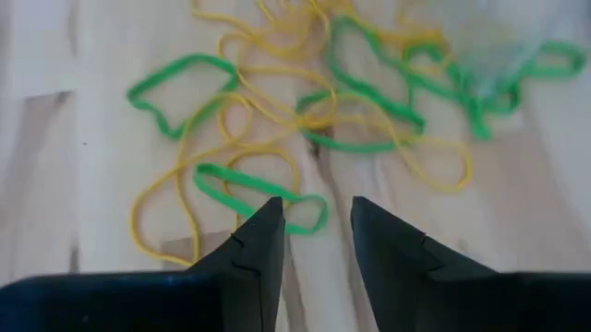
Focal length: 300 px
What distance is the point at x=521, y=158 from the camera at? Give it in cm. Roughly 16.7 centimetres
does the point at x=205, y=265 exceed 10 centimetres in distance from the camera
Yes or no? No
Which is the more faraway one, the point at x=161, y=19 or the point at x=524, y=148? The point at x=161, y=19
